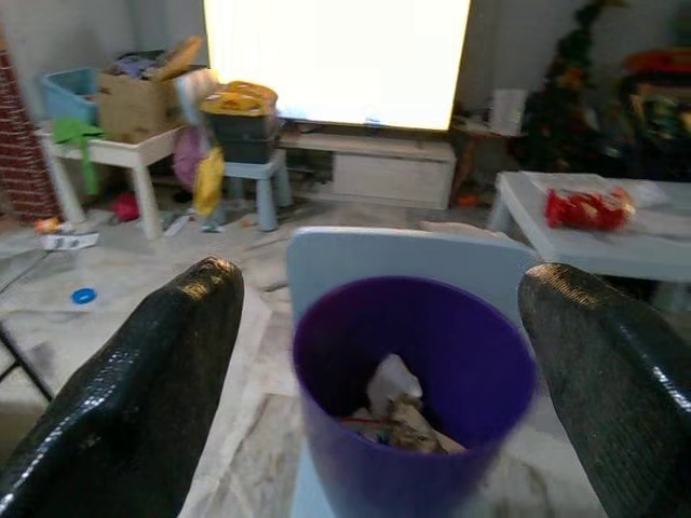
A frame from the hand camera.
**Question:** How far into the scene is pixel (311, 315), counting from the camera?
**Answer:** 56.7 cm or so.

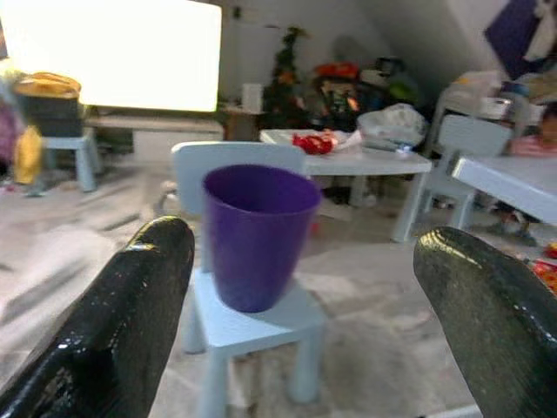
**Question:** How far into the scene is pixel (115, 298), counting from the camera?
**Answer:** 6.1 cm or so.

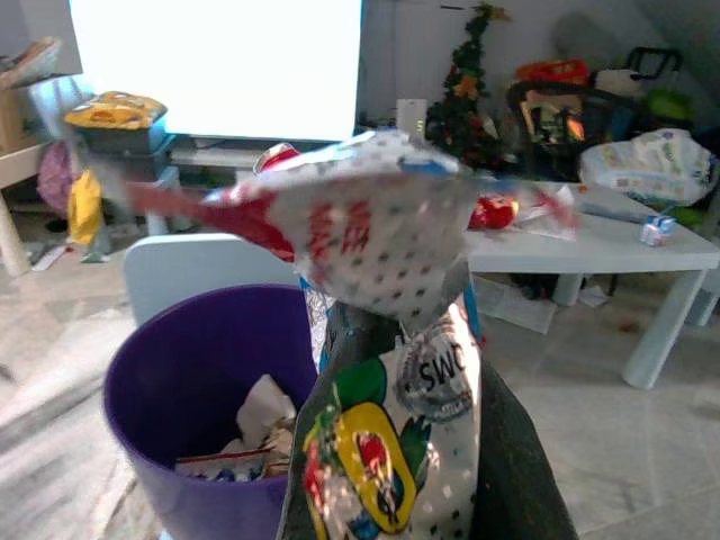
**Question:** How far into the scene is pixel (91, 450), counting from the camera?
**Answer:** 104.7 cm or so.

